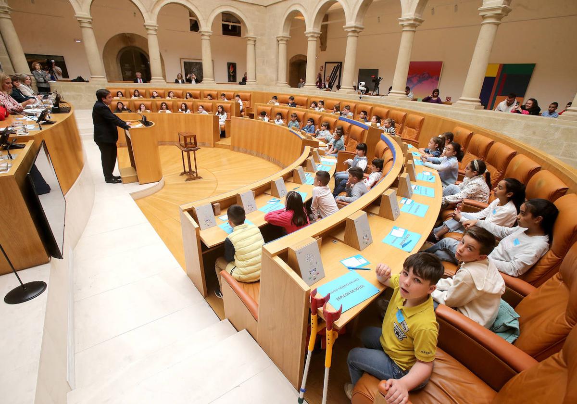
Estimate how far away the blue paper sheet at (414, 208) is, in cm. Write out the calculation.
Edges: (399, 203), (427, 211)
Physical span ~ 28.9 cm
Apparent span = sqrt((427 - 399)**2 + (211 - 203)**2) = 29 px
Focal length ~ 270 px
Depth = focal length * physical span / apparent span = 270 * 28.9 / 29 = 269.1 cm
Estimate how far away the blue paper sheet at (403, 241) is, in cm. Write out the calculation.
Edges: (387, 234), (416, 245)
Physical span ~ 24.6 cm
Apparent span = sqrt((416 - 387)**2 + (245 - 234)**2) = 31 px
Depth = focal length * physical span / apparent span = 270 * 24.6 / 31 = 214.3 cm
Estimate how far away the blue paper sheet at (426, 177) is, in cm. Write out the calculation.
Edges: (416, 174), (435, 178)
Physical span ~ 26.0 cm
Apparent span = sqrt((435 - 416)**2 + (178 - 174)**2) = 19 px
Depth = focal length * physical span / apparent span = 270 * 26.0 / 19 = 369.5 cm
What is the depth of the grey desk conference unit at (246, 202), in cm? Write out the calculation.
Edges: (243, 191), (250, 212)
Physical span ~ 22.3 cm
Apparent span = sqrt((250 - 243)**2 + (212 - 191)**2) = 22 px
Depth = focal length * physical span / apparent span = 270 * 22.3 / 22 = 273.7 cm
